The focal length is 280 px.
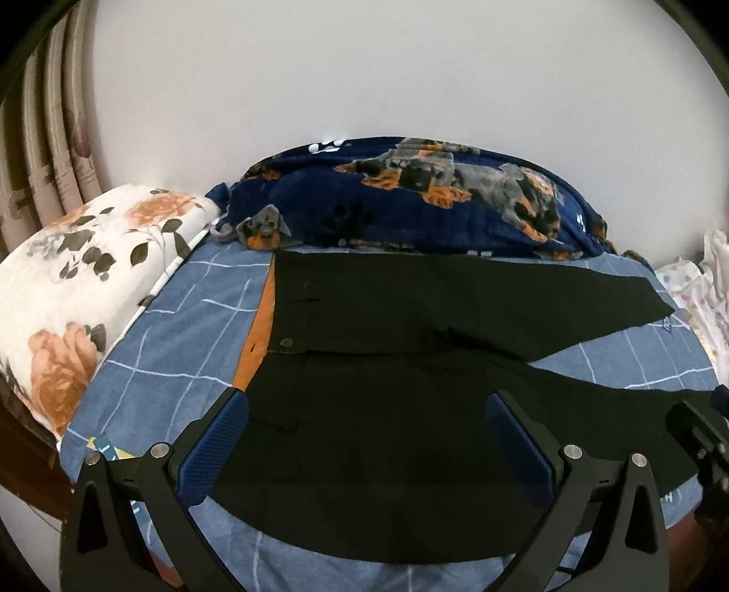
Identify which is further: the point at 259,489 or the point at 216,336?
the point at 216,336

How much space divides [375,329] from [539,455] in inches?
10.49

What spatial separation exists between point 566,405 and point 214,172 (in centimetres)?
82.1

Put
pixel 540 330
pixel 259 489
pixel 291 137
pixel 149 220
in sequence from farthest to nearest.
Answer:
pixel 291 137
pixel 149 220
pixel 540 330
pixel 259 489

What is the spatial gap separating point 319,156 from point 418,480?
1.776 feet

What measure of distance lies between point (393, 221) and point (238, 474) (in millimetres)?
406

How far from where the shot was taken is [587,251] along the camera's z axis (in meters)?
0.470

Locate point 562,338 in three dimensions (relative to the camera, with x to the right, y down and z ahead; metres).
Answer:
(0.276, 0.042, 0.322)

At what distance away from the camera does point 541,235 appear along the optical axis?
1.403 feet

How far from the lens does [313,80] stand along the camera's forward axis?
42.8 cm

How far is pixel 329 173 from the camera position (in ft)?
1.504

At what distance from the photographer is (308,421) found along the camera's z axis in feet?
0.810

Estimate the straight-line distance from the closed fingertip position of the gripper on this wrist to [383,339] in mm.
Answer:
186

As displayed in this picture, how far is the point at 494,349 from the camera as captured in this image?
301mm

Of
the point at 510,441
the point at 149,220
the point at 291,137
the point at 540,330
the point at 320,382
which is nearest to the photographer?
the point at 510,441

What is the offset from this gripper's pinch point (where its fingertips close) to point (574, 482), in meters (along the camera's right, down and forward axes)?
(0.057, 0.012, -0.082)

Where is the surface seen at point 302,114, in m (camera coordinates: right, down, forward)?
(-0.132, -0.412, 0.481)

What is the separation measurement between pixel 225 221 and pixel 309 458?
52.6cm

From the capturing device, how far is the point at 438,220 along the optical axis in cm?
42.7

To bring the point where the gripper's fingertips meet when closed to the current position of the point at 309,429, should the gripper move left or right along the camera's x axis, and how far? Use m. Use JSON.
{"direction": "left", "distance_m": 0.052}

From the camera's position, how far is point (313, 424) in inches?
9.64

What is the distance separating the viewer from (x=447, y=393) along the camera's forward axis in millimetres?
267

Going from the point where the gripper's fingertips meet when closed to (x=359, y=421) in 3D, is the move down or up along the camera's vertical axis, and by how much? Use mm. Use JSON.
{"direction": "down", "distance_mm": 71}

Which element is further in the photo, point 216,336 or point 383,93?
point 383,93

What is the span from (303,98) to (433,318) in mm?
514

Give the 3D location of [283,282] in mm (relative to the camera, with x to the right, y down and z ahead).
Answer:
(-118, -37, 393)
